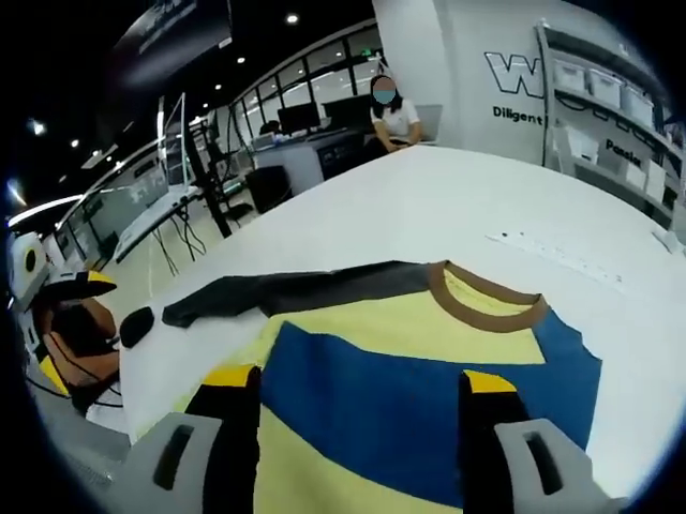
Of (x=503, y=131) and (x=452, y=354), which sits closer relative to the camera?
(x=452, y=354)

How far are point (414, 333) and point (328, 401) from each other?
96 millimetres

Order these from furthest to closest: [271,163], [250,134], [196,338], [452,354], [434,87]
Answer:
[250,134] → [271,163] → [434,87] → [196,338] → [452,354]

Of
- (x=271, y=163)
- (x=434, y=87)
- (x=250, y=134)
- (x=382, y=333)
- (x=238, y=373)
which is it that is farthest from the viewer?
(x=250, y=134)

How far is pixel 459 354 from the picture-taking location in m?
0.17

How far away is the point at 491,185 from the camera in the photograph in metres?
0.43

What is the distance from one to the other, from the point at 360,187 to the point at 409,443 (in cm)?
50.4

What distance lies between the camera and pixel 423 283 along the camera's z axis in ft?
0.79

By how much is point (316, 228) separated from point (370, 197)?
14.3 centimetres

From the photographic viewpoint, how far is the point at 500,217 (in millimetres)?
325

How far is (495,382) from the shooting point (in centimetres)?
8.3

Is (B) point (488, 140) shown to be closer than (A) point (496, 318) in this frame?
No

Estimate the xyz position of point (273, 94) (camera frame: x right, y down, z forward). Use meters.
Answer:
(-1.792, -3.815, 3.639)

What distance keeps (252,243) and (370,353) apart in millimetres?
318

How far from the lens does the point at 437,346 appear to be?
0.18m

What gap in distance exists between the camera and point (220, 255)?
390 millimetres

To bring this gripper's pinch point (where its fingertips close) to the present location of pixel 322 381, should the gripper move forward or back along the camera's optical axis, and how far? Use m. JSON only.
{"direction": "forward", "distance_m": 0.044}

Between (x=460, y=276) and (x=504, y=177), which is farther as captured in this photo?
(x=504, y=177)

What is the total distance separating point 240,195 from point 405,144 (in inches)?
117.31

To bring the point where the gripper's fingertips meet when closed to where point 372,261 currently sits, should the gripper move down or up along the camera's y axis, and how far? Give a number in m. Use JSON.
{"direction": "up", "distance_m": 0.064}

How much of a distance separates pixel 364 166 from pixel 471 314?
60.0cm

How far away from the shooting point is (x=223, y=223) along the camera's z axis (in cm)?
64.1

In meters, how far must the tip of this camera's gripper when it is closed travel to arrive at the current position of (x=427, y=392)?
0.06

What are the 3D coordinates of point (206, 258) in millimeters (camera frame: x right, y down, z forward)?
(-310, -20, 397)

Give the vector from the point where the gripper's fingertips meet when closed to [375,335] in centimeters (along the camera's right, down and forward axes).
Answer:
(0.7, 0.7, 7.4)

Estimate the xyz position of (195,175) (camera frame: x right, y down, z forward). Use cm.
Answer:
(-46.6, -27.3, 49.7)

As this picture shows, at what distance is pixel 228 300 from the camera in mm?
268
